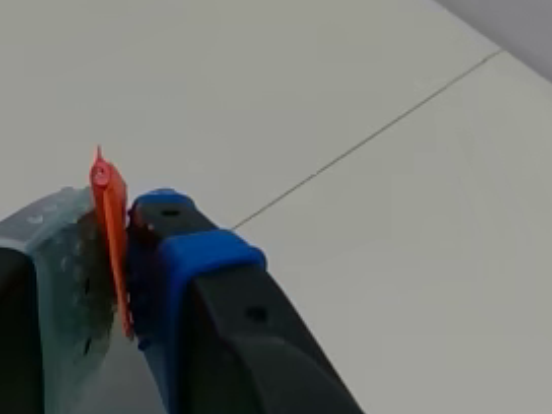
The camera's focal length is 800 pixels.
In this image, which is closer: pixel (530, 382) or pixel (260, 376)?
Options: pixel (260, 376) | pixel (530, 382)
pixel (260, 376)
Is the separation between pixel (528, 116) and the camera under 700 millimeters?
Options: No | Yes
Yes
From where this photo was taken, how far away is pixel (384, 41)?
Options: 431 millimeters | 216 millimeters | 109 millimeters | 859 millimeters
431 millimeters
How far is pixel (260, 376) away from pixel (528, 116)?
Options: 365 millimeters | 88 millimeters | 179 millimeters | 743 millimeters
365 millimeters
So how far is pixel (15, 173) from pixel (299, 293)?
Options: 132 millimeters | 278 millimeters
132 millimeters
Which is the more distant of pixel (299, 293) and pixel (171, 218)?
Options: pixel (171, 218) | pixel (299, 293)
pixel (299, 293)
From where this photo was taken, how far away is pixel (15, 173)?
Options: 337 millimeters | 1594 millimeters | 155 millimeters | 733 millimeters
337 millimeters
